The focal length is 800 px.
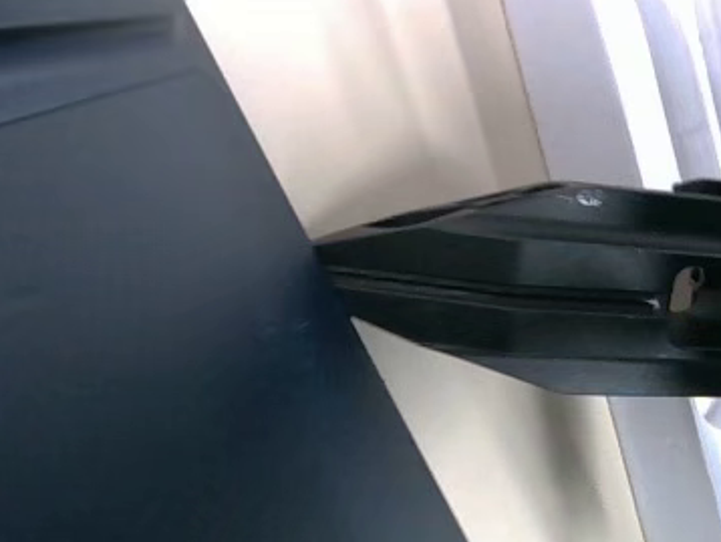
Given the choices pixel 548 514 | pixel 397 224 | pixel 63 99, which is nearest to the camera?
pixel 63 99

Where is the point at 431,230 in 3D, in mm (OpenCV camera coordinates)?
(10, -5, 105)

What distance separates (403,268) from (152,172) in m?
0.036

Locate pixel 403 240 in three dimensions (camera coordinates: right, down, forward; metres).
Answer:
(0.006, -0.004, 0.106)

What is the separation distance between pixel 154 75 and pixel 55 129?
16mm

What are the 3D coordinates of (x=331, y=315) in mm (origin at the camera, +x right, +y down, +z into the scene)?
(-4, 6, 105)

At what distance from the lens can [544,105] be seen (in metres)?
0.173

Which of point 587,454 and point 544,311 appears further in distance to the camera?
point 587,454

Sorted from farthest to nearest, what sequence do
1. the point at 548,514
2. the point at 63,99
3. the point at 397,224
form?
the point at 548,514 > the point at 397,224 > the point at 63,99

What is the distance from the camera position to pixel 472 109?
15.9 cm

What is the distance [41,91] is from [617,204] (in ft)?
0.245

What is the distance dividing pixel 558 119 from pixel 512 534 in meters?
0.088

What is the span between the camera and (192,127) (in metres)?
0.093

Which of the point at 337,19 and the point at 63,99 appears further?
the point at 337,19

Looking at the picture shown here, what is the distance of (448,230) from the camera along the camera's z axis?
0.105 m

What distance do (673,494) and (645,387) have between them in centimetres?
7.2

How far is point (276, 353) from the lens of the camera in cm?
9.4

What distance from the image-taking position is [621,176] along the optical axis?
0.166 m

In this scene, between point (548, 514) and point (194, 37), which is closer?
point (194, 37)

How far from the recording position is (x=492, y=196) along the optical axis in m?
0.111

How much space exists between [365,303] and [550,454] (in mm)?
76

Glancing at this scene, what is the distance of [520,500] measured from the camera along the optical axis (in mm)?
154

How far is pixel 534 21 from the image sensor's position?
0.558 feet
